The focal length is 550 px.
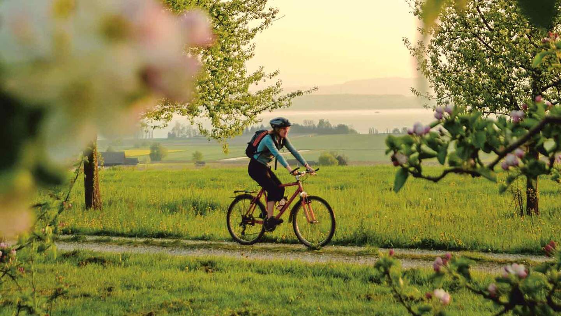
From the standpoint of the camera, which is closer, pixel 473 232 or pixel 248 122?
pixel 473 232

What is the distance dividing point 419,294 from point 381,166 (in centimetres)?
2517

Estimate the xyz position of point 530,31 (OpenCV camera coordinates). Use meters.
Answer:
(5.51, -2.78, 12.02)

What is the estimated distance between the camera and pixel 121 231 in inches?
466

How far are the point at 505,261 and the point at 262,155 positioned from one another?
14.6 feet

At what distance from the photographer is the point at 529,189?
12422 millimetres

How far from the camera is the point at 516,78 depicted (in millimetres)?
12195

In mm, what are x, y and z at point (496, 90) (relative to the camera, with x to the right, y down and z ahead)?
(4838, -1514, 12211)

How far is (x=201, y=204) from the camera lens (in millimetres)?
14781

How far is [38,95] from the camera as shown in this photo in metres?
0.41

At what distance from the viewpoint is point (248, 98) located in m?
15.3

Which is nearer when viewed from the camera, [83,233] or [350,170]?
[83,233]

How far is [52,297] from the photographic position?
518 centimetres

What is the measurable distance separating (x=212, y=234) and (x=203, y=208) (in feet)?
11.0

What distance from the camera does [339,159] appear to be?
132ft

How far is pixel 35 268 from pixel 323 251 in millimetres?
4744

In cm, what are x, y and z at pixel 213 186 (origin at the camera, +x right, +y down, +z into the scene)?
(-261, 111, 2119)

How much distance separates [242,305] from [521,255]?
211 inches

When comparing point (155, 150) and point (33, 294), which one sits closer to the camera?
point (33, 294)

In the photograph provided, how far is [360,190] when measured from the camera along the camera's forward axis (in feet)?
59.8

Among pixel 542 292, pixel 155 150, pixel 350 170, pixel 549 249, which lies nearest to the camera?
pixel 549 249

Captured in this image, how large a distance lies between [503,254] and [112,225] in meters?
8.20

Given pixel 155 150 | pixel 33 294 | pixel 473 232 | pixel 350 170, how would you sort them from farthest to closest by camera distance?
pixel 155 150, pixel 350 170, pixel 473 232, pixel 33 294
